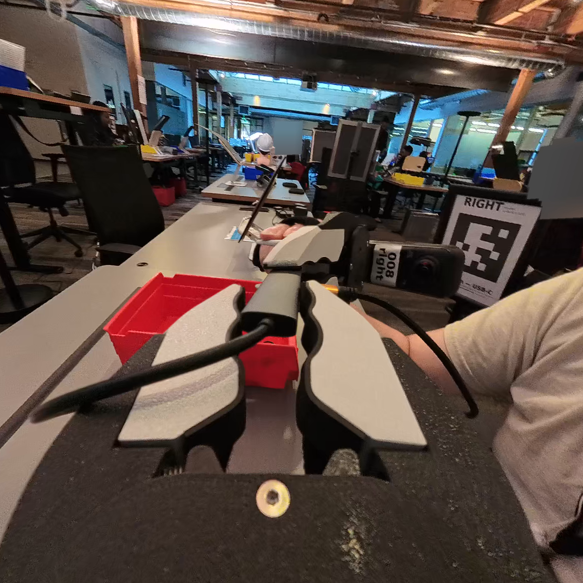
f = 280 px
The camera is separated from the spot at column 492, row 302 by 77 cm.
Looking through the camera, the spot at column 11, row 58 is about 158 cm away.
Looking through the camera, the spot at column 79, row 433 is about 6 cm away.
Of the pair the spot at column 22, row 447 and the spot at column 394, row 348, the one farther out is the spot at column 22, row 447.
Seen from the camera, the spot at column 166, row 402 lies at a depth of 7 cm.
In camera coordinates, the spot at column 418, row 165 has a depth of 454 cm.
